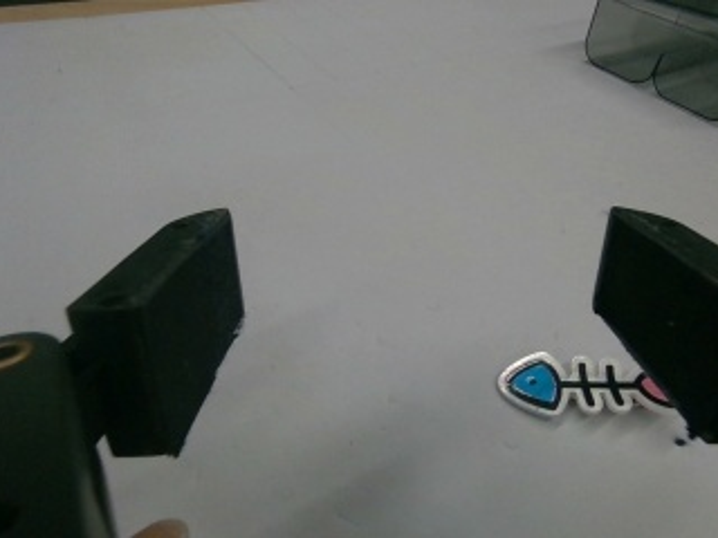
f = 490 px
Operator: Need depth of the fish-bone sticker at (x=588, y=388) from the camera. I need it in centimeters. Use a full sentence.
Robot: The image puts the fish-bone sticker at (x=588, y=388) at a depth of 15.1 cm.
Operator: depth of the surface at (x=517, y=447)
I need it in centimeters. Use a full sentence.
Robot: The camera is separated from the surface at (x=517, y=447) by 13.8 cm.
Operator: What's the camera depth reading for the surface at (x=429, y=240) (centimeters)? Use a full sentence.
Robot: From the viewpoint of this photo, the surface at (x=429, y=240) is 20.0 cm away.
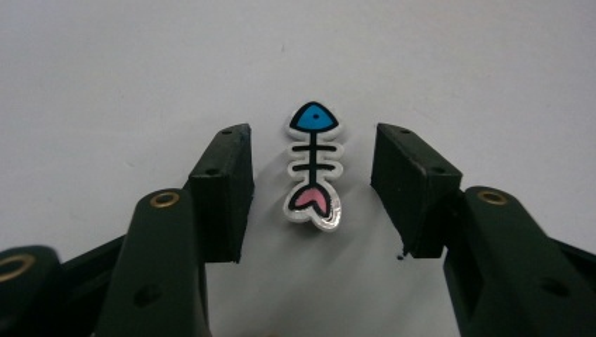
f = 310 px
Operator: Need depth of the surface at (x=35, y=243) from the camera. I need it in centimeters. Use a full sentence.
Robot: The image puts the surface at (x=35, y=243) at a depth of 9.7 cm.
Operator: depth of the surface at (x=250, y=77)
I need it in centimeters. Use a full sentence.
Robot: The camera is separated from the surface at (x=250, y=77) by 13.0 cm.
Operator: What's the camera depth reading for the surface at (x=298, y=66) (centimeters)? Use a full sentence.
Robot: From the viewpoint of this photo, the surface at (x=298, y=66) is 13.4 cm away.
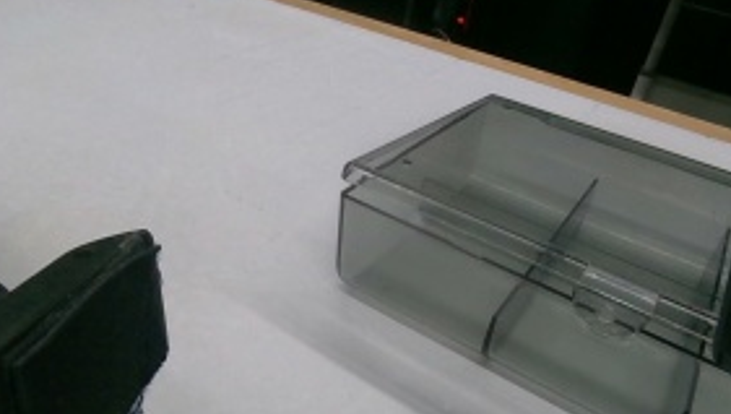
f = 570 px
Operator: Need depth of the box at (x=571, y=272) from the camera. I need it in centimeters. Use a full sentence.
Robot: The image puts the box at (x=571, y=272) at a depth of 15.2 cm.
Operator: depth of the surface at (x=659, y=212)
I need it in centimeters. Use a full sentence.
Robot: The camera is separated from the surface at (x=659, y=212) by 24.1 cm.
Operator: What's the camera depth reading for the surface at (x=87, y=42) (centimeters)? Use a full sentence.
Robot: From the viewpoint of this photo, the surface at (x=87, y=42) is 41.2 cm away.
